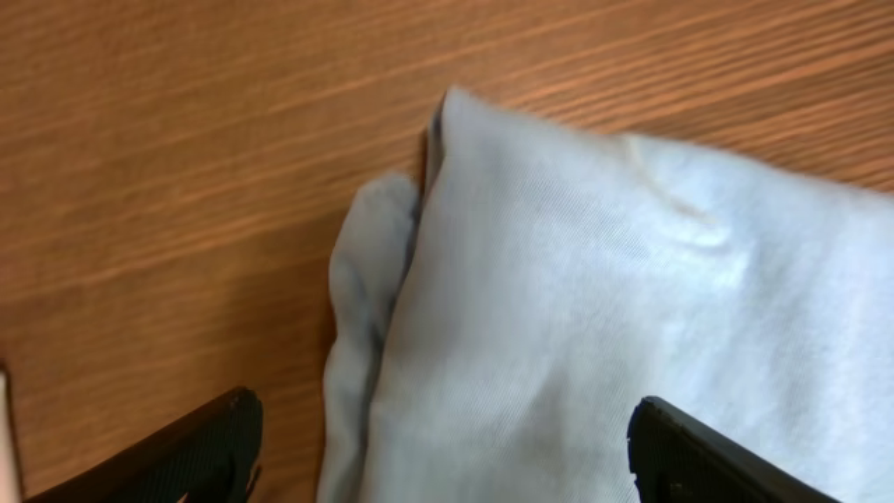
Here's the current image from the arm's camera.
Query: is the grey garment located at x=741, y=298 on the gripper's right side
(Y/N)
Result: Y
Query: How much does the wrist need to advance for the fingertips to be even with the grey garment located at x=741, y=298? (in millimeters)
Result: 62
